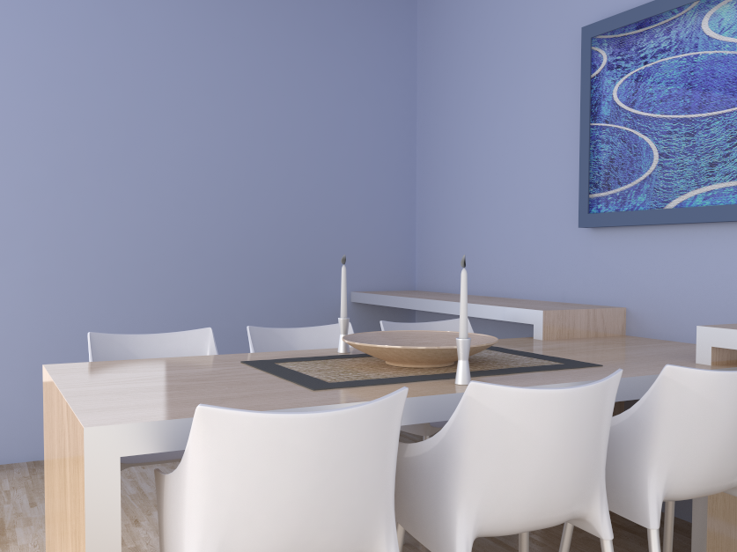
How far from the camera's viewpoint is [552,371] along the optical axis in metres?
2.31

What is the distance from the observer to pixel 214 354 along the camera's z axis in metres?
2.88

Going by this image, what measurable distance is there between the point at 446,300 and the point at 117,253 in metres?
1.77

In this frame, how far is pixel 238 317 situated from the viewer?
177 inches

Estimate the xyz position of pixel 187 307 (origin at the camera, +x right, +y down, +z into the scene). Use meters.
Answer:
(-1.01, 0.18, 4.36)

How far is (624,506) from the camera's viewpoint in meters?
2.06

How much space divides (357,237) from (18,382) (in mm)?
2059

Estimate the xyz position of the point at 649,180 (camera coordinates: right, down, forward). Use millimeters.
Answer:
(1148, -388, 3183)

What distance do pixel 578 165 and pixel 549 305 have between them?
68cm

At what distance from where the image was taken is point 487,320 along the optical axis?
4.32m

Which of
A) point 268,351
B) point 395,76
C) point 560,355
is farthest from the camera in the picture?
point 395,76

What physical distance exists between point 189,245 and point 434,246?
147cm

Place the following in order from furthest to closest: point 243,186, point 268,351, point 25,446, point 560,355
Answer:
point 243,186
point 25,446
point 268,351
point 560,355

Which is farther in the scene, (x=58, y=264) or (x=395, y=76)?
(x=395, y=76)

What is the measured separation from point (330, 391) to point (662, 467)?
88 centimetres

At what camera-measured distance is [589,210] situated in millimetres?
3495

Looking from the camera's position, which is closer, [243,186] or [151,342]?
[151,342]

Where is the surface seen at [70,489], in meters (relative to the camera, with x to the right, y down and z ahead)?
(-0.69, 0.49, 1.80)

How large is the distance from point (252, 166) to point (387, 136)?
0.91 metres

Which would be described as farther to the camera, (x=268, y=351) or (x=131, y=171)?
(x=131, y=171)

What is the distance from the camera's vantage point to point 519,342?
3.12m

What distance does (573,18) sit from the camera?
3.68m

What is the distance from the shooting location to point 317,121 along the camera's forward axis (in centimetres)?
469
